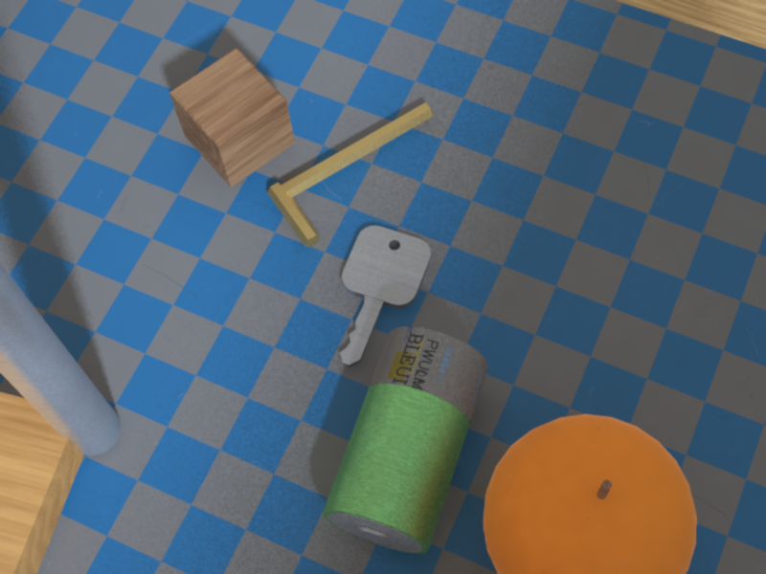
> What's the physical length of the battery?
6.5 centimetres
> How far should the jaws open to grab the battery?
3.2 centimetres
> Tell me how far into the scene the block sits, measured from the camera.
38.4 centimetres
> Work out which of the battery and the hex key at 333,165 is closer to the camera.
the battery
